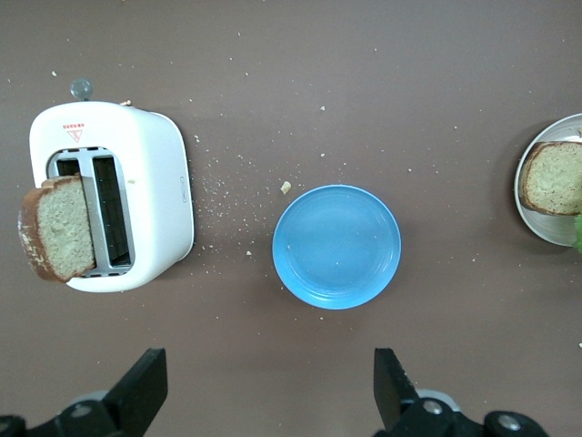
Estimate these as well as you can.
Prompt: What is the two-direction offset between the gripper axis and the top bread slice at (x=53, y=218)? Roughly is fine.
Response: Left 23 centimetres, then up 5 centimetres

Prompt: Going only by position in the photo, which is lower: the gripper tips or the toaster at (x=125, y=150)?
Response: The gripper tips

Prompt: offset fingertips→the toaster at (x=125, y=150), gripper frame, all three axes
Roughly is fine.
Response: Left 18 centimetres, then up 12 centimetres, then forward 23 centimetres

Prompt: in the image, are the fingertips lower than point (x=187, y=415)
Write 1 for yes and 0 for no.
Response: 0

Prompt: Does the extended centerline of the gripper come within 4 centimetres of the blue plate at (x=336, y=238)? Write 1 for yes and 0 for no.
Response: 0

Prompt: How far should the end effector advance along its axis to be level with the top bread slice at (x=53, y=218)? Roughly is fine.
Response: 19 centimetres

